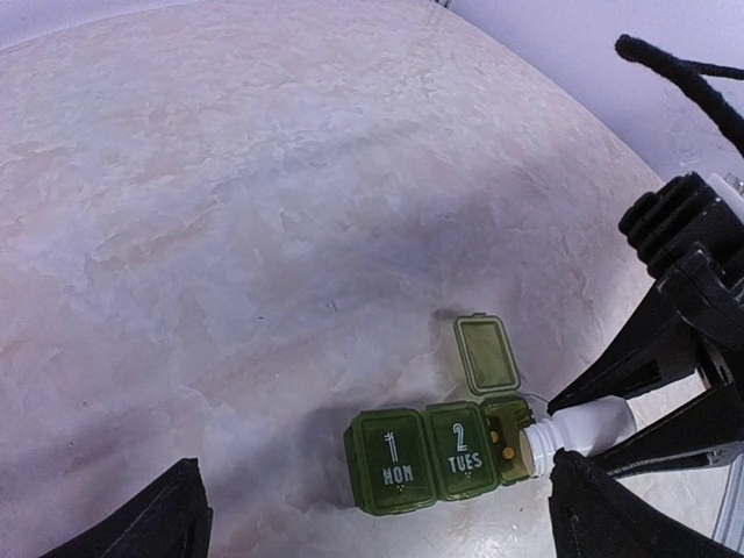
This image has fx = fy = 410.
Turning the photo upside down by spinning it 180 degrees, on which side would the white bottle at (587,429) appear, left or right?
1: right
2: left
2
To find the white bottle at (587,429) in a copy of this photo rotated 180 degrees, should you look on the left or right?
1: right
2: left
2
